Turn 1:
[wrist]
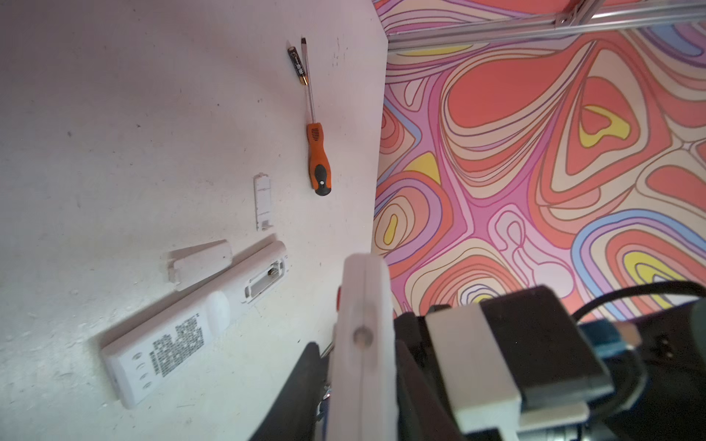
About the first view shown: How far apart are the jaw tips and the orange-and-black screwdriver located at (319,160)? Around 12.1 in
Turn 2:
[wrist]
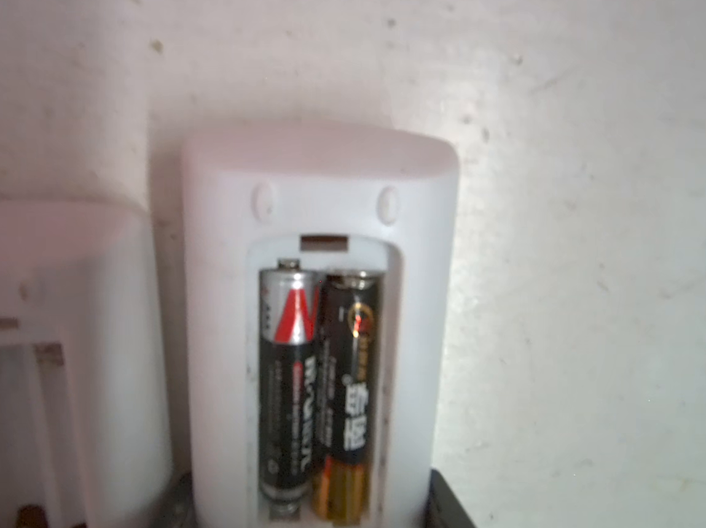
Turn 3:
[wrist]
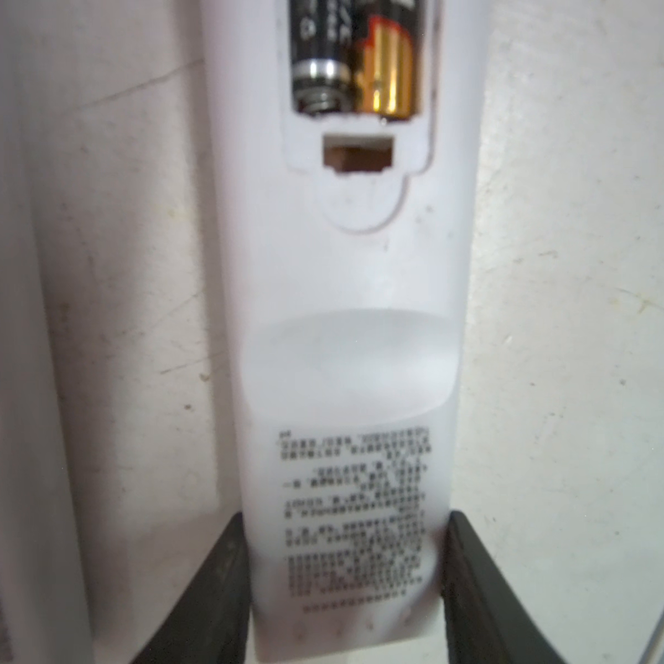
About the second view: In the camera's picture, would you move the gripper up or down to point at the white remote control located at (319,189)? Up
